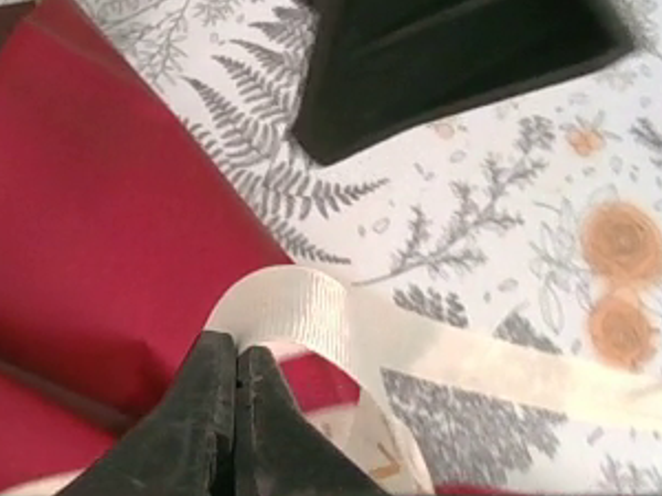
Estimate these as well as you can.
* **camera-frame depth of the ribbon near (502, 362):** 36.5 centimetres
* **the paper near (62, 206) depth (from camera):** 28.8 centimetres
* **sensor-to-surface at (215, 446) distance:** 9.6 centimetres
